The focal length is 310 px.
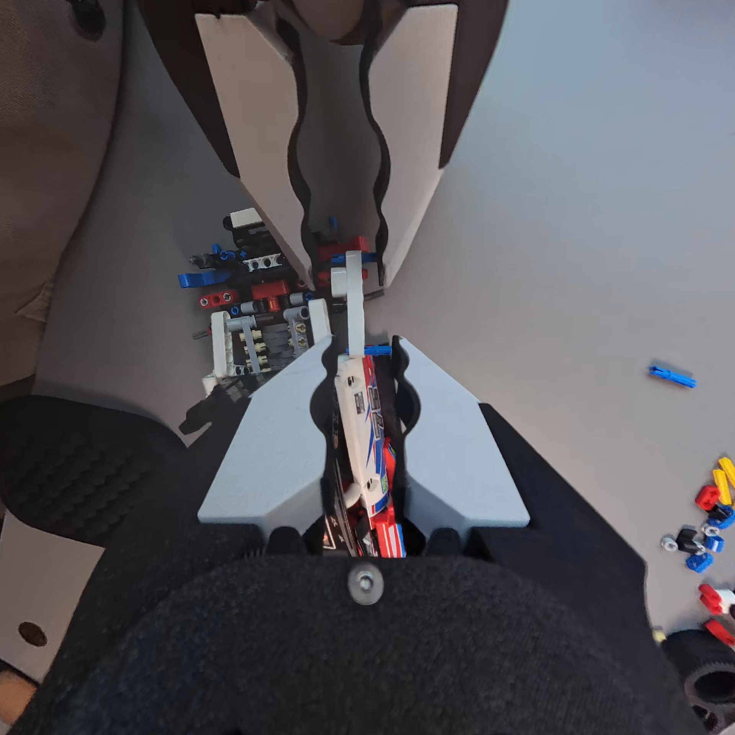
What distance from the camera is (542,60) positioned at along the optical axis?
0.512ft

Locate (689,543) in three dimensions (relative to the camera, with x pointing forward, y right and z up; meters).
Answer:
(0.199, 0.208, -0.113)

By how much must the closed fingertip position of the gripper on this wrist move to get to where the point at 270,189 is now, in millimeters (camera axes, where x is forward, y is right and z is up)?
(-36, -37, 53)

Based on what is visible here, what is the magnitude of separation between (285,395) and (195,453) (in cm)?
2.9

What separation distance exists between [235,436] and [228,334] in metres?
0.120

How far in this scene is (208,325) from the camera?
0.223 metres

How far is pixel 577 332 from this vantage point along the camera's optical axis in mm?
184

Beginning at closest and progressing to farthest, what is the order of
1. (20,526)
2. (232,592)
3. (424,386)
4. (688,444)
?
1. (232,592)
2. (424,386)
3. (688,444)
4. (20,526)

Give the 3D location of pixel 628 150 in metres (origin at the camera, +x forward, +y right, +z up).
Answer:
(0.159, 0.135, 0.112)

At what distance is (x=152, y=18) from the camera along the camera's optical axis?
0.082 m

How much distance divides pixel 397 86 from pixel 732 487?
0.286m

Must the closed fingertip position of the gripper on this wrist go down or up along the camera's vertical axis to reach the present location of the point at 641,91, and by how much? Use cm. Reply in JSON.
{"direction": "up", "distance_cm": 12.3}

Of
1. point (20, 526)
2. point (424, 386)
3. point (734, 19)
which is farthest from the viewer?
point (20, 526)

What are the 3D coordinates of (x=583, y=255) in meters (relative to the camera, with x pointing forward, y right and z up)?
(0.174, 0.122, 0.063)

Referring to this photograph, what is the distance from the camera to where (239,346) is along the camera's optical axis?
0.193 m

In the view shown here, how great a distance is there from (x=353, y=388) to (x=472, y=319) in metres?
0.087

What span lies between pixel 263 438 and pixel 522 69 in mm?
217

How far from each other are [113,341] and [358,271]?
0.210 metres

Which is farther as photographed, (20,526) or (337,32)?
(20,526)

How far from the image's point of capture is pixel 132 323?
9.13 inches

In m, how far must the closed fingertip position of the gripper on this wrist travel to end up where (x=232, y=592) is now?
0.117

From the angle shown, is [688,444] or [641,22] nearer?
[641,22]

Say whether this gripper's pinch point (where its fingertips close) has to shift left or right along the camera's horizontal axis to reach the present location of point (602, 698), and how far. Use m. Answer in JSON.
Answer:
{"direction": "right", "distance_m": 0.030}

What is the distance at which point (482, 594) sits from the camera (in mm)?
48

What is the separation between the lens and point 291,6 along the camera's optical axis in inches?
3.88

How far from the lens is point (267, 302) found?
18.8 cm

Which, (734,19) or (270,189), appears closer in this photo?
(270,189)
